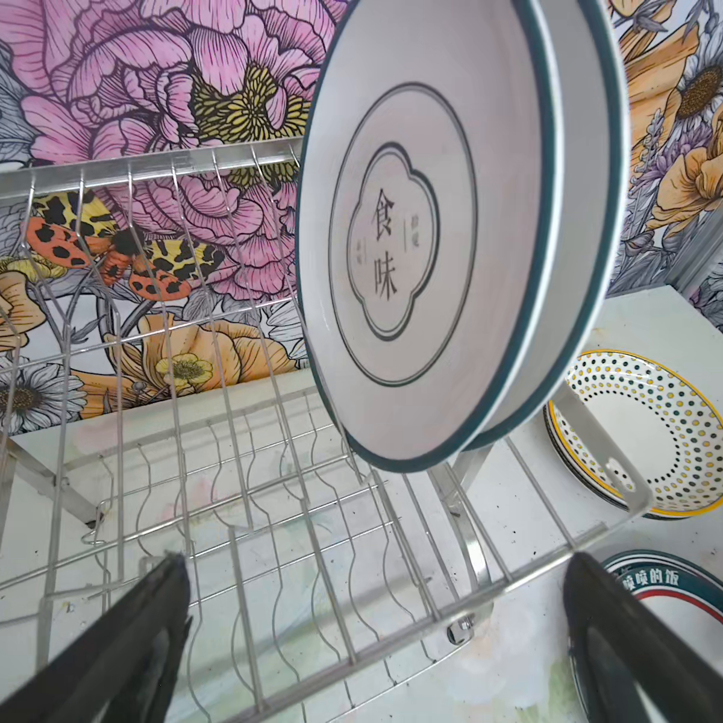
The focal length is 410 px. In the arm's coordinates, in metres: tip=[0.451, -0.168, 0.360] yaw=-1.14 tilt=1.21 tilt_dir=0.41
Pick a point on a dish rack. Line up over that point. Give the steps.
Dish rack: pixel (351, 566)
Where the gripper would land: (351, 706)
Error right in the image ~ -0.005 m
Error up in the image ~ 0.101 m
Image right, in the arm's axes = (cos(yaw), sin(yaw)) = (cos(-1.14), sin(-1.14)) = (0.418, -0.909)
Image up, in the arm's axes = (-sin(yaw), cos(yaw)) = (0.909, 0.418)
Move = error right * image right + error up * image up = -0.005 * (0.418, -0.909) + 0.101 * (0.909, 0.418) = (0.090, 0.047) m
Goal = tip + move = (0.451, -0.168) + (0.090, 0.047) = (0.541, -0.121) m
Length of the move = sqrt(0.090**2 + 0.047**2) = 0.102 m
Already lined up (within 0.02 m)? 0.102 >= 0.02, so no
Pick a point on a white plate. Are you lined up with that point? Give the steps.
White plate: pixel (596, 114)
Where the gripper would land: (351, 706)
Error right in the image ~ 0.048 m
Error up in the image ~ 0.075 m
Image right, in the arm's axes = (cos(yaw), sin(yaw)) = (cos(-1.14), sin(-1.14)) = (0.418, -0.909)
Image up, in the arm's axes = (-sin(yaw), cos(yaw)) = (0.909, 0.418)
Move = error right * image right + error up * image up = 0.048 * (0.418, -0.909) + 0.075 * (0.909, 0.418) = (0.088, -0.012) m
Goal = tip + move = (0.451, -0.168) + (0.088, -0.012) = (0.539, -0.180) m
Length of the move = sqrt(0.088**2 + (-0.012)**2) = 0.089 m
Lined up (within 0.02 m)? 0.089 >= 0.02, so no
